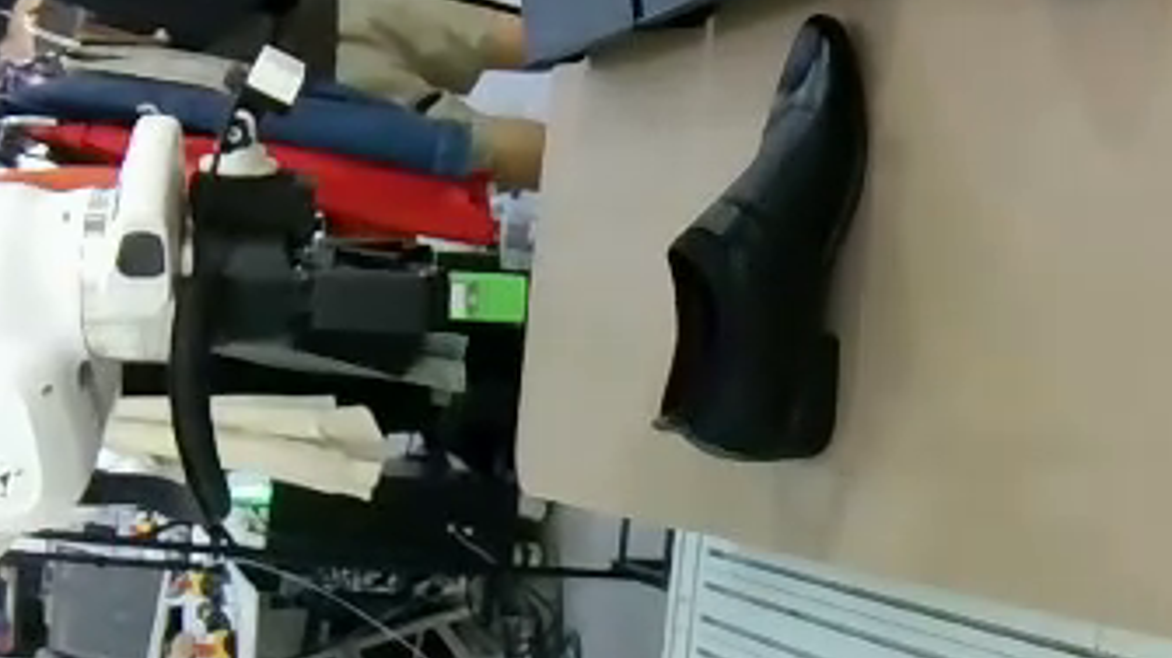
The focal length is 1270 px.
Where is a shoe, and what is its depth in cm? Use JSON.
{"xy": [757, 348], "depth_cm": 71.6}
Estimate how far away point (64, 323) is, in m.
0.55
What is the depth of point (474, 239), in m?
2.10
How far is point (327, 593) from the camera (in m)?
3.52
